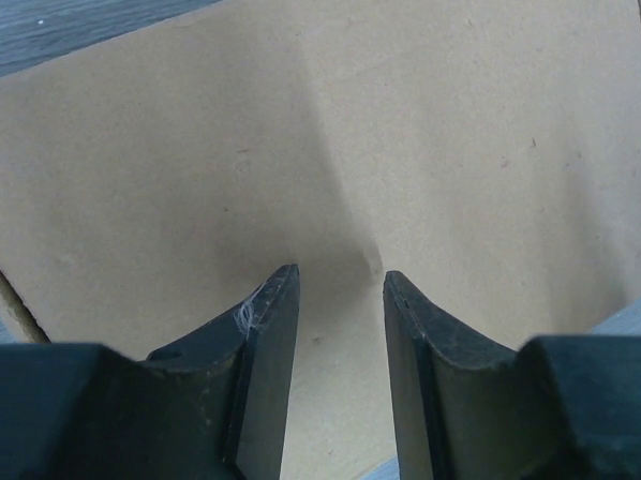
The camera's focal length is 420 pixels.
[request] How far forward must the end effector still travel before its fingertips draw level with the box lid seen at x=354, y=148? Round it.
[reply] 4 cm
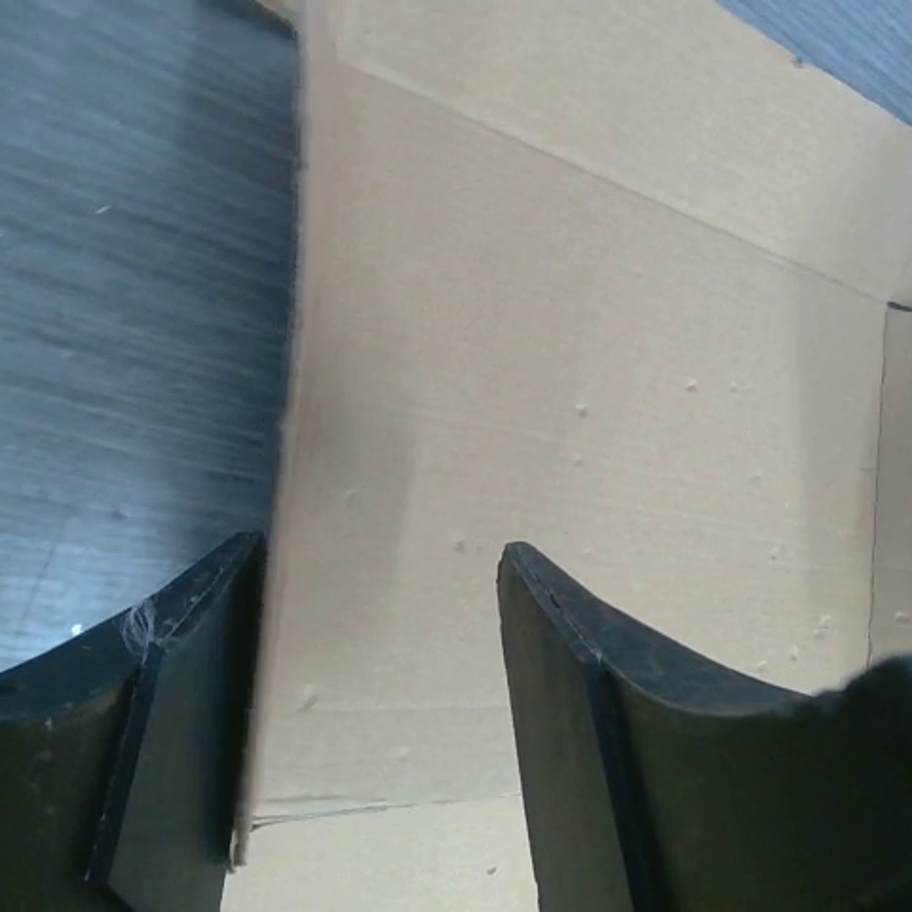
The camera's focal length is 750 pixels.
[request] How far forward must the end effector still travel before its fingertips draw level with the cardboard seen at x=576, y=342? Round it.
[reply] 10 cm
